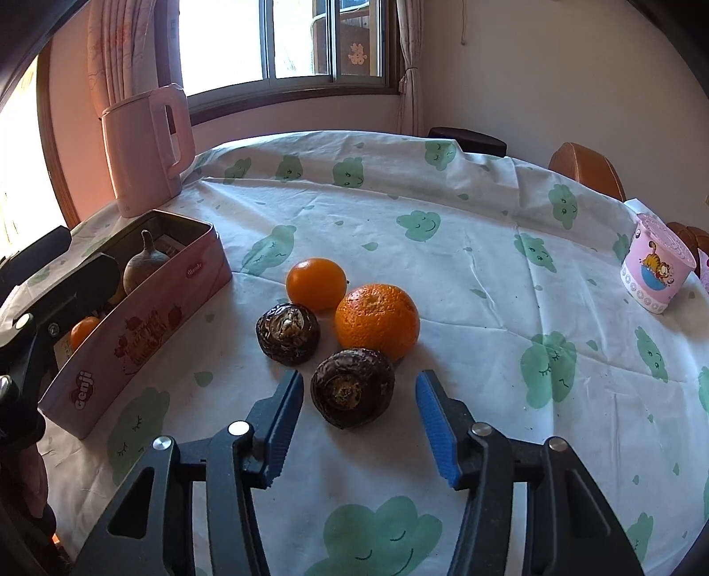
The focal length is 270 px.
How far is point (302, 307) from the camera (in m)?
0.157
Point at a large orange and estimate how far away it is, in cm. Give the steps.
Position in the image: (377, 317)
Edges: (337, 307), (419, 331)
Span in pixels = √((419 − 337)² + (331 − 307)²) = 85 px
Actual span ≈ 4.5 cm
Depth = focal length × actual span ÷ span in pixels = 270 × 4.5 ÷ 85 = 14.3 cm
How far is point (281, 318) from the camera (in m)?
0.149
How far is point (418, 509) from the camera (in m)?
0.094
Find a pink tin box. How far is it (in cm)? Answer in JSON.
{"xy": [173, 289], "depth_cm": 15.8}
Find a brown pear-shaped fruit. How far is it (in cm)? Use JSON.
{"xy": [151, 258], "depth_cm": 16.3}
